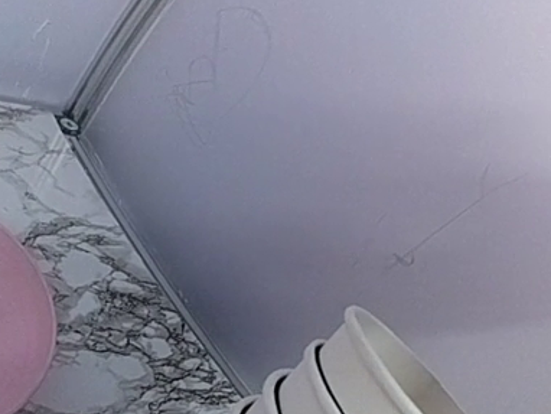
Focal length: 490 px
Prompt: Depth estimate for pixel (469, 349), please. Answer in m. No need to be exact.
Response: Depth: 0.39 metres.

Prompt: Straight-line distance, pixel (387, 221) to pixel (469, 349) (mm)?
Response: Estimated: 136 millimetres.

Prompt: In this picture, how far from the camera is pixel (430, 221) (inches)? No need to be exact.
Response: The depth is 16 inches.

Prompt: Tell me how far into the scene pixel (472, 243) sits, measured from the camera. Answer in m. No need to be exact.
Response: 0.39 metres.

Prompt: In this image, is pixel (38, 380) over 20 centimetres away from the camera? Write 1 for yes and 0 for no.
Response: 1

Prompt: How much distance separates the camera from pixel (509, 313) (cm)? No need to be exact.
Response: 37 centimetres, roughly.

